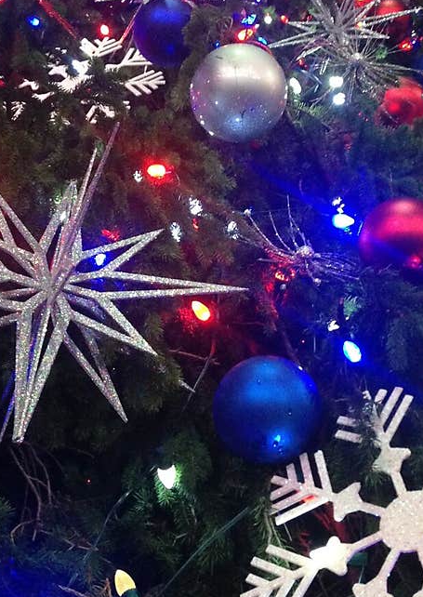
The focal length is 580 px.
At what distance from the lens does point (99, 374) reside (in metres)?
0.83

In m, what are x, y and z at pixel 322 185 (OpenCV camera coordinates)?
(0.22, -0.22, 1.14)

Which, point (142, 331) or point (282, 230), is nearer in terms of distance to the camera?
point (142, 331)

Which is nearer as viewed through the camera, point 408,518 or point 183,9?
point 408,518

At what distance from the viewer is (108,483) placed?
1.05 meters

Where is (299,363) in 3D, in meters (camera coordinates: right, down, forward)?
(0.15, 0.11, 1.01)

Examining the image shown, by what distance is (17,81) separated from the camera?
0.95 metres

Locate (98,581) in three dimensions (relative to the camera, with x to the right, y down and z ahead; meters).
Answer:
(-0.16, 0.40, 0.84)

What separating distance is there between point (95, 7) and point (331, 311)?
0.95 metres

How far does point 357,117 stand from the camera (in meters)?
1.14

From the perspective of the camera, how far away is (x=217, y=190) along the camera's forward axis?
1.04m

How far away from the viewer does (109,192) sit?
98 centimetres

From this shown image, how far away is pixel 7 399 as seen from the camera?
95 cm

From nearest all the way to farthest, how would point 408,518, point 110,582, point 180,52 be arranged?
1. point 408,518
2. point 110,582
3. point 180,52

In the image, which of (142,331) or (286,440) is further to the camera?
(142,331)

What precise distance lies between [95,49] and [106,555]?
35.8 inches

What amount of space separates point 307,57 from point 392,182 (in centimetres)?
50

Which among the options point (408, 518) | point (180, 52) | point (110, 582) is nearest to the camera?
point (408, 518)

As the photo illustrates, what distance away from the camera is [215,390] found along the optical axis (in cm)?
102

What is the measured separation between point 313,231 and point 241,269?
0.18m

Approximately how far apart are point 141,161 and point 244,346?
14.9 inches

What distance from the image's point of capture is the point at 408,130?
3.58ft

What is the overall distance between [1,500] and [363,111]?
0.96m
